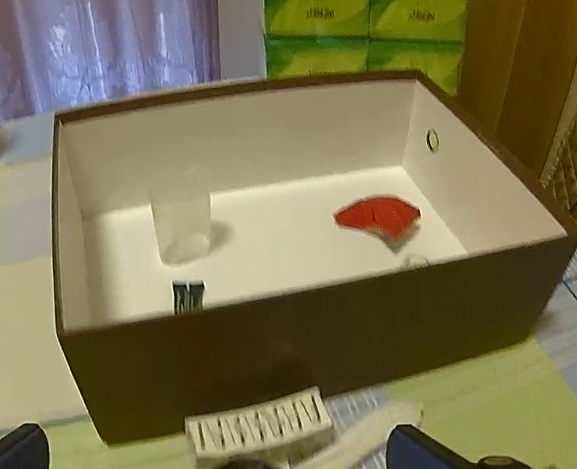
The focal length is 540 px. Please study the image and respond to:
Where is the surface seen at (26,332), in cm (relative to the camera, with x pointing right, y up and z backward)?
(-19.5, -7.0, -36.9)

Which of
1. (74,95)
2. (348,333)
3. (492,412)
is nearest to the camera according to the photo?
(348,333)

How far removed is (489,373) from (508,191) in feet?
0.450

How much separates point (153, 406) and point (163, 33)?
1.149 m

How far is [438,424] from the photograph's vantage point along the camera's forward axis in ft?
1.110

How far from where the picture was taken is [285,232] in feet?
1.537

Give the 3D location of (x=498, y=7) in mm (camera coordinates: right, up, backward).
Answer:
(338, 365, -770)

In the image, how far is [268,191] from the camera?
0.506 metres

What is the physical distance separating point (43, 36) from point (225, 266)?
0.910 m

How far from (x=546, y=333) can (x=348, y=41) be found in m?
0.395

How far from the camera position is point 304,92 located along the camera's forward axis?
45.9cm

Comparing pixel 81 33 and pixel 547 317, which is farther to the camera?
pixel 81 33

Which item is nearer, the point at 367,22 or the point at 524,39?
the point at 367,22

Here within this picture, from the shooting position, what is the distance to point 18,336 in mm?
365

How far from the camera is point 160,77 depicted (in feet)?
4.282

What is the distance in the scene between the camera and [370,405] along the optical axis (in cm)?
34.7

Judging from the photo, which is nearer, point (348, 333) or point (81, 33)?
point (348, 333)

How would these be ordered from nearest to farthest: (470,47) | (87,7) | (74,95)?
(470,47)
(87,7)
(74,95)

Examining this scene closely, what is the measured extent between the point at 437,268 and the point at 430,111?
23.6cm

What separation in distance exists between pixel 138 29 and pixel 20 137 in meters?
0.669

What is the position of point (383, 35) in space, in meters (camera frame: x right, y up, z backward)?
(0.117, 0.240, -0.620)

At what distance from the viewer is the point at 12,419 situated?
0.312 meters

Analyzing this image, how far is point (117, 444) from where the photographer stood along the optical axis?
310mm
